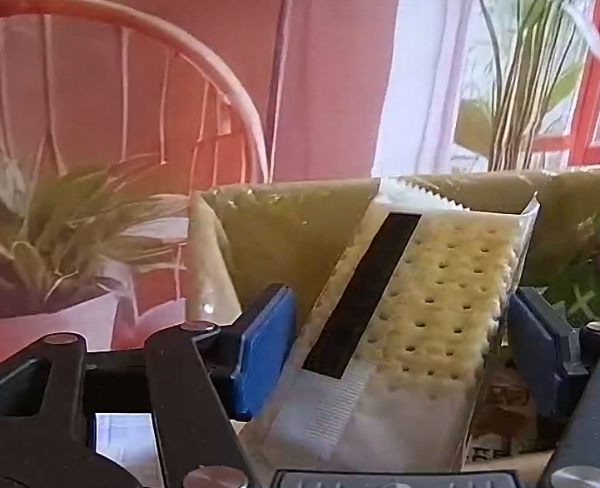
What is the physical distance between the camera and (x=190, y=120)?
46.5 cm

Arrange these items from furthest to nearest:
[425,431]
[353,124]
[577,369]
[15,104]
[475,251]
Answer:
[353,124]
[15,104]
[475,251]
[425,431]
[577,369]

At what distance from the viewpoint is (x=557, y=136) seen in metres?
0.681

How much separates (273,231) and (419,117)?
279 millimetres

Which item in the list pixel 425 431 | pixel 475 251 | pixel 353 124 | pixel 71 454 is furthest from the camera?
pixel 353 124

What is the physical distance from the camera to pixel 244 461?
7.2 centimetres

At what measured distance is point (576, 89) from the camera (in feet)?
2.163

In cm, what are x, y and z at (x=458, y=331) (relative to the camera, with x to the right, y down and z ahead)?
(3.3, 1.9, 12.8)

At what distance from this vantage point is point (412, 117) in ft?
1.877

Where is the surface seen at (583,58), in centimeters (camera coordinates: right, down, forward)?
(32.3, -20.8, 63.7)

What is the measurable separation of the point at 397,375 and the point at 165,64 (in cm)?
36.2

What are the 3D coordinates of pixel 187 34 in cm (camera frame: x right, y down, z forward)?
(-8.4, -14.6, 42.4)

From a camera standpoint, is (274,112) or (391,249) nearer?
(391,249)

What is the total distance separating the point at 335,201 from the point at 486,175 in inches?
3.69

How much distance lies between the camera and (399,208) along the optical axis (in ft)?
0.515

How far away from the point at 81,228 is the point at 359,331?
0.383 m

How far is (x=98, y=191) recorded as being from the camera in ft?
1.503

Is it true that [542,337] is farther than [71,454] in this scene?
Yes

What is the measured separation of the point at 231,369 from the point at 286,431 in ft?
0.095

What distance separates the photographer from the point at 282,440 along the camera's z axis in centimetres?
12.6

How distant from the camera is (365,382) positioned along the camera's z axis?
0.408 feet
